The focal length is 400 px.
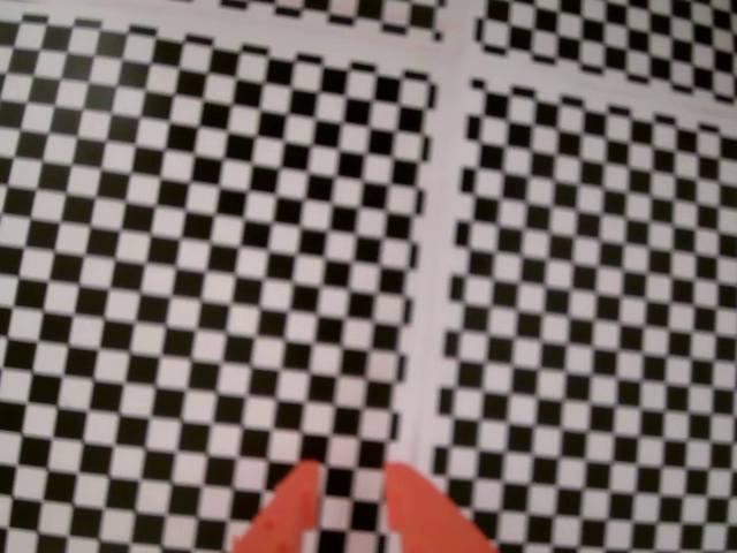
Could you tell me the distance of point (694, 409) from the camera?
100 millimetres

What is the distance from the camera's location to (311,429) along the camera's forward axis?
0.092 m

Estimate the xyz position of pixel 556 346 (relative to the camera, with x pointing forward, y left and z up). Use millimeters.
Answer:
(98, -47, -16)

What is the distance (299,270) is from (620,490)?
0.094m

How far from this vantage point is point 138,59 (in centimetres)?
9.3

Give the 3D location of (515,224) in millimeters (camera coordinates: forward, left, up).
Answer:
(99, -37, 14)

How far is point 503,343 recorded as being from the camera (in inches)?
3.82

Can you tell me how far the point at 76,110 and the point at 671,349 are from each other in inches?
6.09

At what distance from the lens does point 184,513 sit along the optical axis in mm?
88

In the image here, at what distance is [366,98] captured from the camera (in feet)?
0.322

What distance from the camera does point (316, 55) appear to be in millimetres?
97

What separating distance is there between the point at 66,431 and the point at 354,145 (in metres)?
0.091

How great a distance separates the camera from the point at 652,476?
0.098 meters

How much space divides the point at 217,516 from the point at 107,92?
0.100 m

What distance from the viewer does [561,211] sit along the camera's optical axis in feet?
0.330

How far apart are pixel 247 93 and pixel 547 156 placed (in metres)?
0.075

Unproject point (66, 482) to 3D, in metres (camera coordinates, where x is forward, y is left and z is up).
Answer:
(0.086, 0.065, -0.044)

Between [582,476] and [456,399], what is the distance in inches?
1.42
